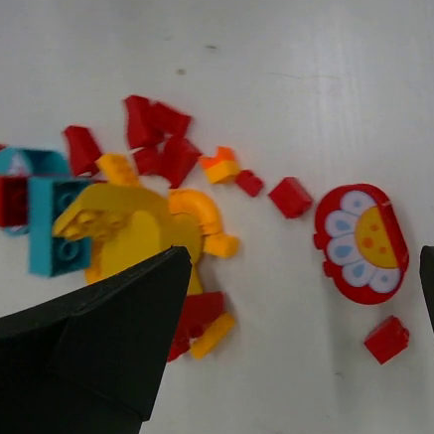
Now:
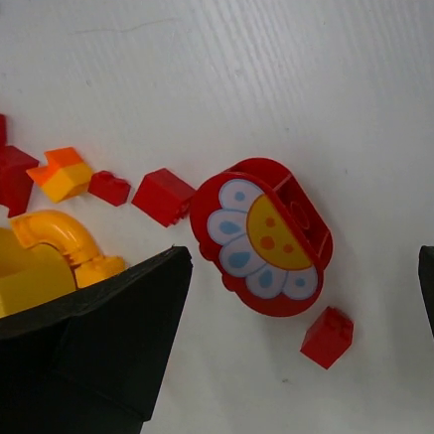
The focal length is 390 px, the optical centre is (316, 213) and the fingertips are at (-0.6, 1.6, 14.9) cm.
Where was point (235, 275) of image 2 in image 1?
[336, 263]
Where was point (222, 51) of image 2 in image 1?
[361, 105]
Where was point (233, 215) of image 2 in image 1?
[348, 216]
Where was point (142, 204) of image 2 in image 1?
[275, 198]
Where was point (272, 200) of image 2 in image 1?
[380, 211]
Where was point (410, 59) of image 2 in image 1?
out of view
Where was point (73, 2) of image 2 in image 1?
[270, 53]
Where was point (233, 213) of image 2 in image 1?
[348, 215]
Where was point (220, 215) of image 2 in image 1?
[338, 214]
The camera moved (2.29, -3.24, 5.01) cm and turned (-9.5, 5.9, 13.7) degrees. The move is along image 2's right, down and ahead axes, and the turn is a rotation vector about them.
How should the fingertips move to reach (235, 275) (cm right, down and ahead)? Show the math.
In image 1: (336, 263)
Lens distortion: small
Corrected for the turn = (336, 263) rotated by (9.5, -5.9, -13.7) degrees = (300, 197)
Parallax in y = 197 − 275 = -78 px
Pixels from centre = 197 − 213 = -16 px
Depth = (focal length × move down − pixels from centre × move ahead) / parallax = (390 × (-3.24) − (-16) × 5.01) / (-78) = (-1263.6 − (-80.16)) / (-78) = -1183.44 / (-78) = 15.2 cm
Right of the camera = (x − centre x) × depth / focal length = (235 − 316) × 15.2 / 390 = -3.2 cm
Down from the camera = (y − centre y) × depth / focal length = (275 − 213) × 15.2 / 390 = 2.4 cm
From the fingertips = (right, down, depth) − fingertips = (-3.2, 2.4, 15.2) − (-0.6, 1.6, 14.9) = (-2.6, 0.8, 0.3) cm
If I closed now, would that point be between the fingertips? maybe
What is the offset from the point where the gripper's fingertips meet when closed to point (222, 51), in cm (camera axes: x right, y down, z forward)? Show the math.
In image 1: (361, 105)
Lens distortion: small
Corrected for the turn = (361, 105) rotated by (9.5, -5.9, -13.7) degrees = (286, 29)
Parallax in x = 286 − 222 = 64 px
Pixels from centre = 286 − 316 = -30 px
Depth = (focal length × move right − pixels from centre × move ahead) / parallax = (390 × 2.29 − (-30) × 5.01) / 64 = (893.1 − (-150.3)) / 64 = 1043.4 / 64 = 16.3 cm
Right of the camera = (x − centre x) × depth / focal length = (222 − 316) × 16.3 / 390 = -3.9 cm
Down from the camera = (y − centre y) × depth / focal length = (51 − 213) × 16.3 / 390 = -6.8 cm
From the fingertips = (right, down, depth) − fingertips = (-3.9, -6.8, 16.3) − (-0.6, 1.6, 14.9) = (-3.3, -8.4, 1.4) cm
If I closed now, would that point be between the fingertips? no
